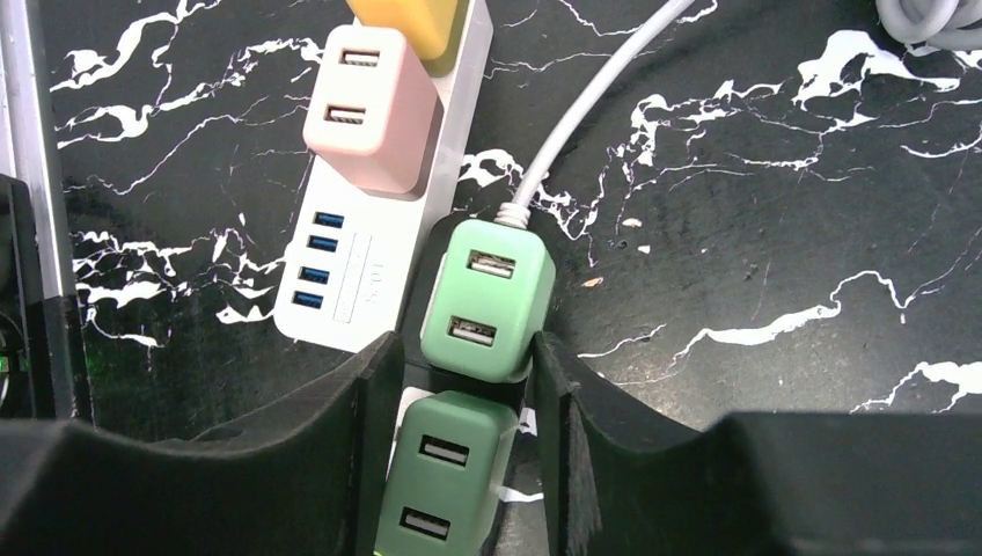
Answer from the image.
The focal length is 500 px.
Please provide the camera-relative position of the white power strip as an (x, y, z) triple in m, using the convention x right, y down, z forward.
(-0.053, -0.013, 0.186)
